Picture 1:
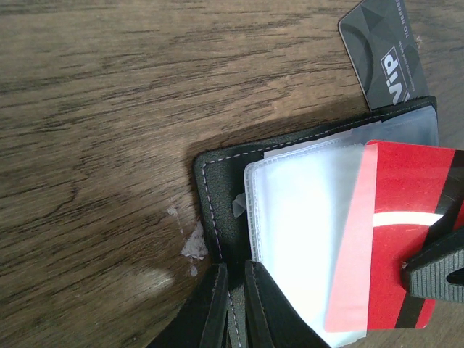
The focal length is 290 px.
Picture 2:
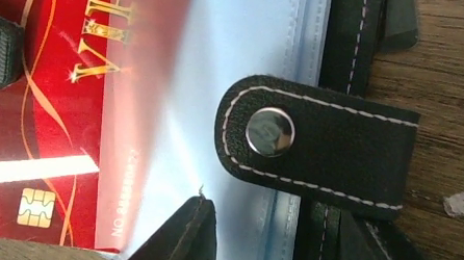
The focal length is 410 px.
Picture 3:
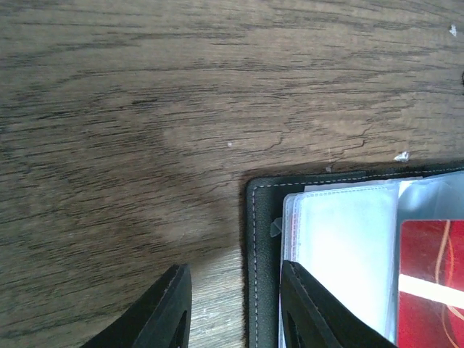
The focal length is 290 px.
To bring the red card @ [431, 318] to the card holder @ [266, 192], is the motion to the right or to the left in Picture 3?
left
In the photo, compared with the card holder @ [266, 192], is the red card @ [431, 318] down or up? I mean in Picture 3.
down
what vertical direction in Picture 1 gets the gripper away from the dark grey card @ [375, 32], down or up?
down
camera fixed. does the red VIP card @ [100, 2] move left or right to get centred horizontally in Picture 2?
right
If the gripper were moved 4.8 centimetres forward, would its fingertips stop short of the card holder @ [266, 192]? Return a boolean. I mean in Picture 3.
false
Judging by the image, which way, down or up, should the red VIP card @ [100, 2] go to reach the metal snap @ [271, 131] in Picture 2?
down
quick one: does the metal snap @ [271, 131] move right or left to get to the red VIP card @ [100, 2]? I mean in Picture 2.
left
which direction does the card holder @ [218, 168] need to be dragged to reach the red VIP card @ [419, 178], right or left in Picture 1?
right
